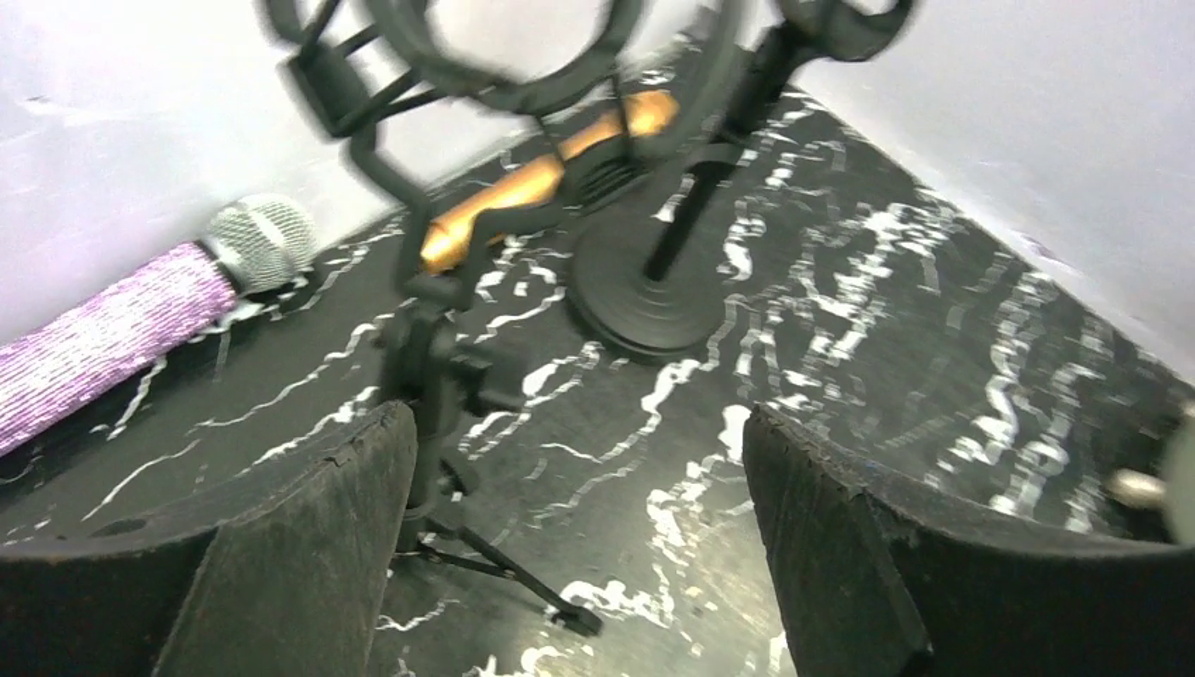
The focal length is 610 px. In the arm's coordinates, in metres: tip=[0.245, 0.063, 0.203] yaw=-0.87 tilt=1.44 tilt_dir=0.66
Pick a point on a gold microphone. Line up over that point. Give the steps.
Gold microphone: pixel (529, 184)
Going straight down, the gripper lands at: (491, 561)
Error right in the image ≈ 0.004 m
Error up in the image ≈ 0.234 m
Image right, in the arm's axes = (cos(yaw), sin(yaw)) = (cos(-0.87), sin(-0.87)) = (0.645, -0.764)
Image up, in the arm's axes = (-sin(yaw), cos(yaw)) = (0.764, 0.645)
Move = error right × image right + error up × image up = 0.004 × (0.645, -0.764) + 0.234 × (0.764, 0.645) = (0.181, 0.148) m
Goal = tip + move = (0.245, 0.063) + (0.181, 0.148) = (0.426, 0.211) m
Length of the move = √(0.181² + 0.148²) = 0.234 m
Lined up before the move (within 0.02 m)? 0.234 ≥ 0.02, so no
